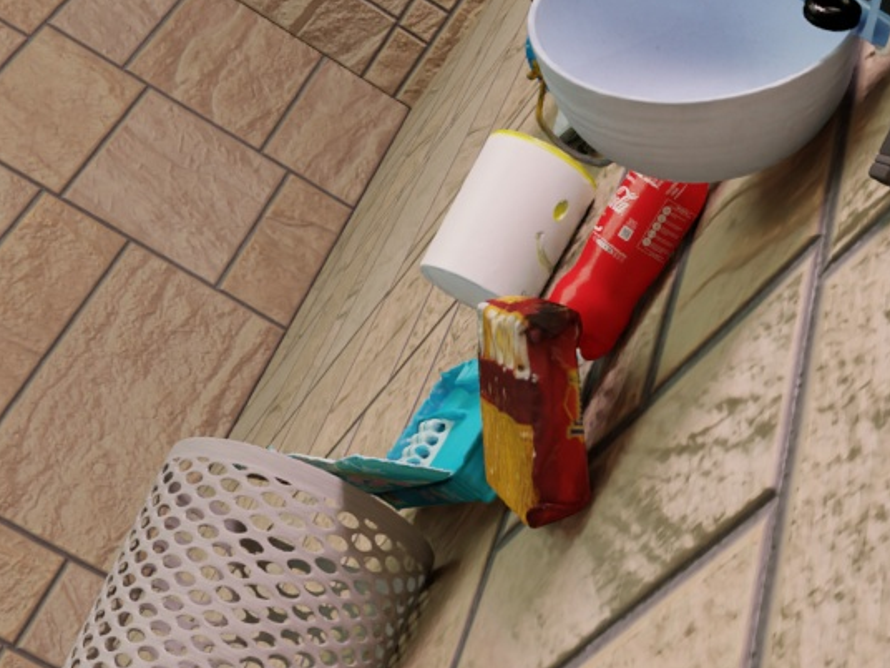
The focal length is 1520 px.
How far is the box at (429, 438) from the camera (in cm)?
87.3
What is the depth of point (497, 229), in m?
0.982
